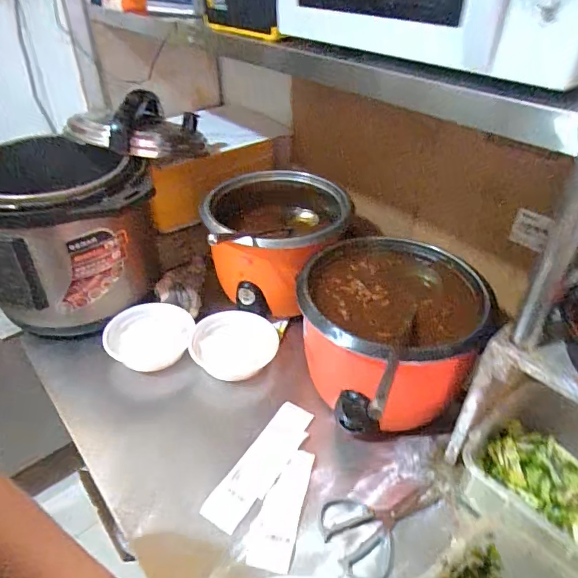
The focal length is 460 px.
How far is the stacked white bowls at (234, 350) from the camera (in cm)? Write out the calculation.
Opposite edges: (189, 345), (279, 345)
Physical size ≈ 18.0 cm
Apparent size = 279 − 189 = 90 px
Distance from the camera = focal length × physical size / apparent size = 460 × 18.0 / 90 = 92.0 cm
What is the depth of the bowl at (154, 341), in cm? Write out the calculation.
Opposite edges: (102, 336), (192, 336)
Physical size ≈ 18.0 cm
Apparent size = 192 − 102 = 90 px
Distance from the camera = focal length × physical size / apparent size = 460 × 18.0 / 90 = 92.0 cm
